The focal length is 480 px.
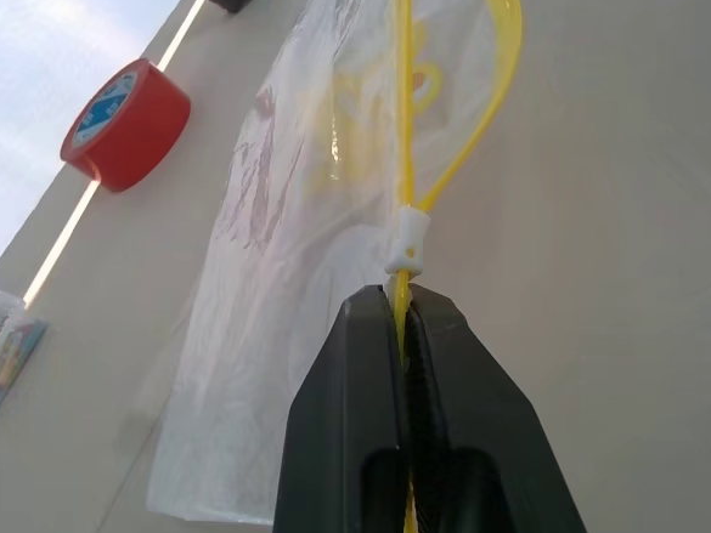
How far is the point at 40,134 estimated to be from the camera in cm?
68.4

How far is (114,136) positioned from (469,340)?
1.303ft

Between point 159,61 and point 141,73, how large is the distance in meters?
0.157

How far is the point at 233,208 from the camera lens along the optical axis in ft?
0.844

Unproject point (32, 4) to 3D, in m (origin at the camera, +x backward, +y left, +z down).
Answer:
(-0.635, 0.439, -0.358)

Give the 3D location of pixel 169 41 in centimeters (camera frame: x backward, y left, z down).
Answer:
(-55.3, 21.7, -26.3)

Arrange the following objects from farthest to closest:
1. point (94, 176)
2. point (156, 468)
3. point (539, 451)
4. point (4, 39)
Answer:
point (4, 39)
point (94, 176)
point (156, 468)
point (539, 451)

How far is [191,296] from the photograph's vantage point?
0.248 metres

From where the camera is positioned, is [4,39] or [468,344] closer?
[468,344]

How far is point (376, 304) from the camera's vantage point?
0.083 m

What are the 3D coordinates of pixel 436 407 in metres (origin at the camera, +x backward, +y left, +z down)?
(-0.064, -0.011, 0.019)

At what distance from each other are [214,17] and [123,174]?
0.727 feet

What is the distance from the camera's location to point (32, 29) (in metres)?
0.647

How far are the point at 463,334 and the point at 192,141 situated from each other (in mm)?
358

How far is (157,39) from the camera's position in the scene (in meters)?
0.581

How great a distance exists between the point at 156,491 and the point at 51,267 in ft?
1.014

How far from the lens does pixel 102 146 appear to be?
38.6cm

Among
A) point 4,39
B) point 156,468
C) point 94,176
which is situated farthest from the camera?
point 4,39

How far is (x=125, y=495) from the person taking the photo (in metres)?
0.207

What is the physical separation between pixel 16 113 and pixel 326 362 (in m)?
0.790

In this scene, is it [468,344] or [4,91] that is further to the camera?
[4,91]

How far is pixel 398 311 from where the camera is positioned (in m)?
0.086
